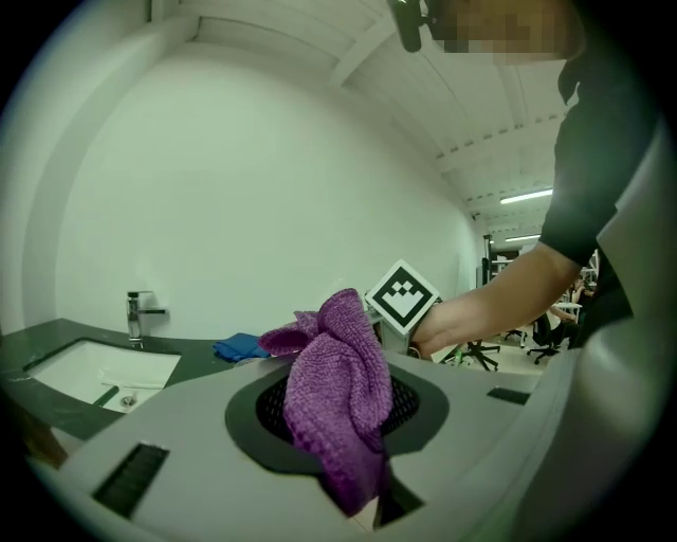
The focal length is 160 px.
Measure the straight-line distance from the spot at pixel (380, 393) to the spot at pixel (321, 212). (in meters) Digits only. 0.848
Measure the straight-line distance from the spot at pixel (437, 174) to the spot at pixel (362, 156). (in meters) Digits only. 1.782
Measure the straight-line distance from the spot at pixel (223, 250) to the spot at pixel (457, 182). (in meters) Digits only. 3.656
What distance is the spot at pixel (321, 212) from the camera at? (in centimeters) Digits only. 81.8
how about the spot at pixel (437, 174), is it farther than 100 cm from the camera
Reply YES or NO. YES.
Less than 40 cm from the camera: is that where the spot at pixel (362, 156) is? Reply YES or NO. NO.
